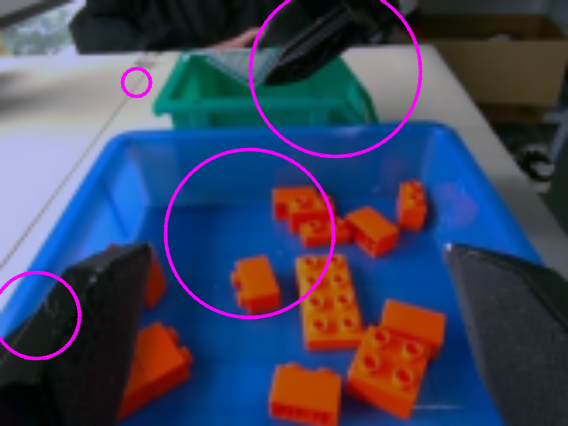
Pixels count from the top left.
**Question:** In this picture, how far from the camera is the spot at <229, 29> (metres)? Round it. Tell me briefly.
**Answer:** About 0.87m from the camera.

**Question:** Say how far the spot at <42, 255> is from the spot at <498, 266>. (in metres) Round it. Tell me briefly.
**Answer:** It comes to 0.19m.

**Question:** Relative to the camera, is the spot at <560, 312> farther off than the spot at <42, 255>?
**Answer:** no

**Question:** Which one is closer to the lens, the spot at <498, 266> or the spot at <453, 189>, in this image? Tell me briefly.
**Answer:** Closer: the spot at <498, 266>

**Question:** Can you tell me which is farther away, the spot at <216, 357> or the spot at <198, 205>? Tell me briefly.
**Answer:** I'd go with the spot at <198, 205>.

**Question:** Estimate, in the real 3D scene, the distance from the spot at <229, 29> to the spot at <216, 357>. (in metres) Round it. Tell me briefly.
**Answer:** Somewhere around 0.80m.

